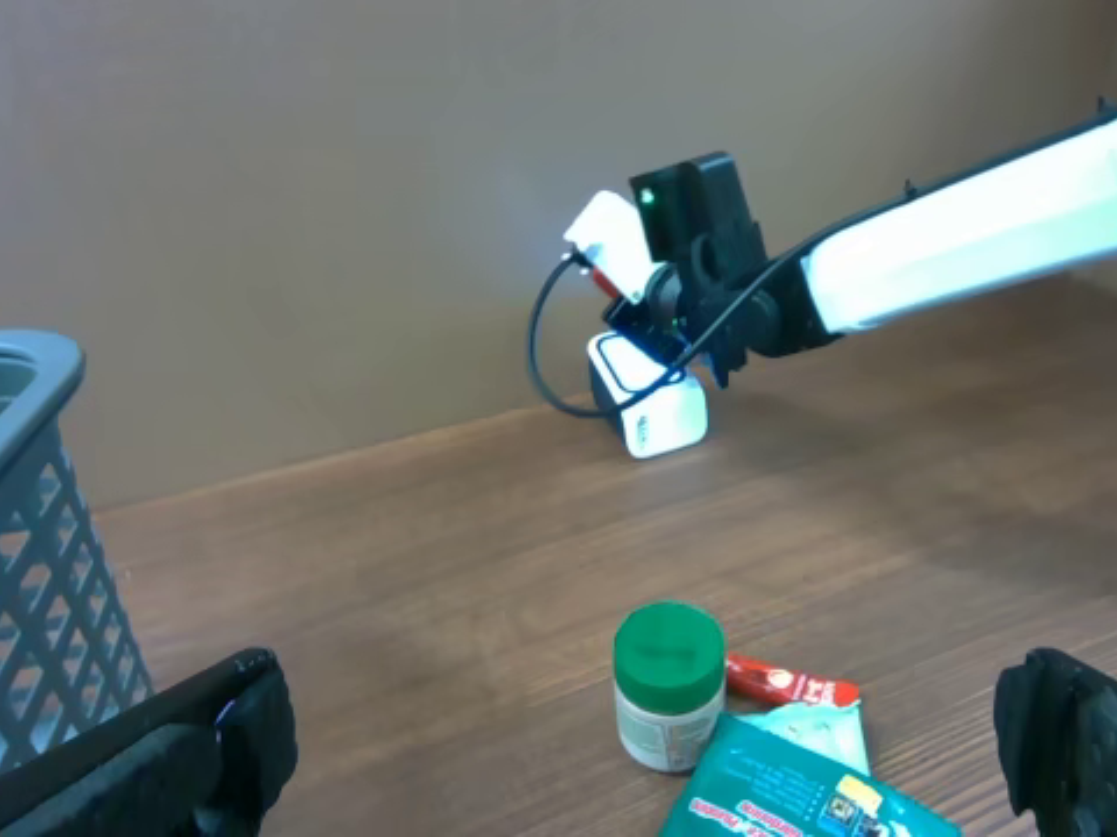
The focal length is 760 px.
Q: To grasp the bottle at (666, 642), what opening width is needed (cm)? No need to be exact. Format: JSON
A: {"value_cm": 6}
Q: How much length does the bottle at (666, 642) have (cm)? No need to be exact. Format: JSON
A: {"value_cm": 10}
Q: If I'm looking through this camera, how far away is the bottle at (666, 642) (cm)? No need to be exact. Format: JSON
A: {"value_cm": 44}
